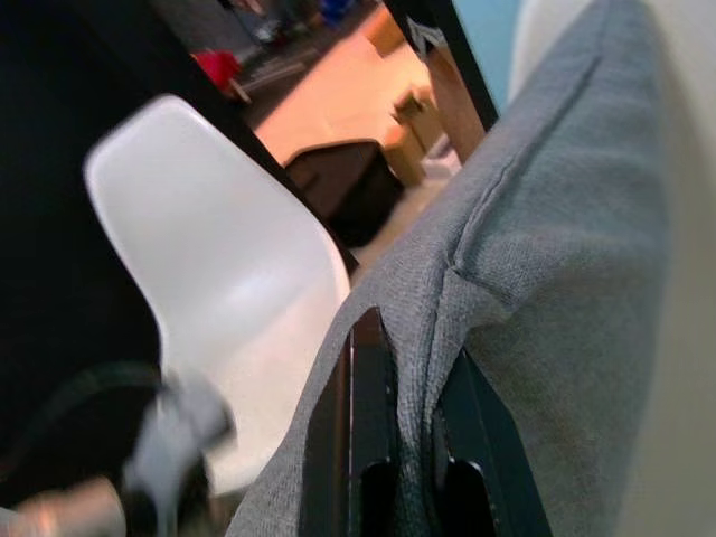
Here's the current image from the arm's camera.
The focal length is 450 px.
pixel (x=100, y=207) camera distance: 792 mm
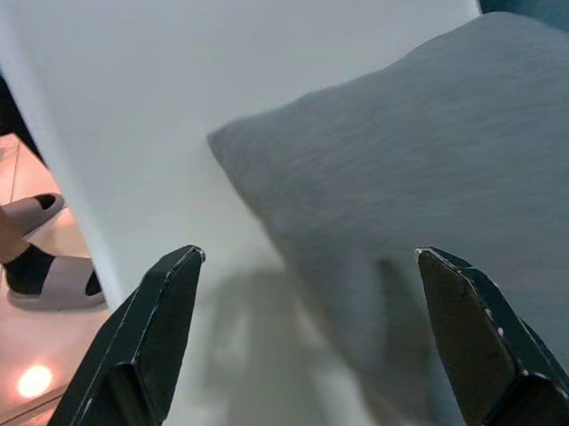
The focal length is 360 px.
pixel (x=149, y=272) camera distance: 87 mm
